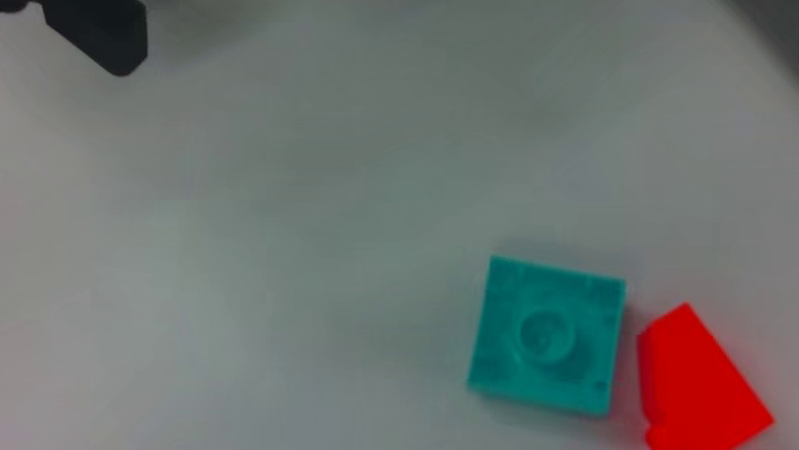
[request] After the red block at (701, 386) and the teal block at (548, 334) trade places, the teal block at (548, 334) ends up on which side of where it started in the image, left or right?
[reply] right
[request] Which side edge, right or left, would the teal block at (548, 334) leave the frame through if it took the shortest horizontal path out?
[reply] right
[request] If this photo were mirrored side-to-side, on which side of centre would the red block at (701, 386) be: right or left?
[reply] left
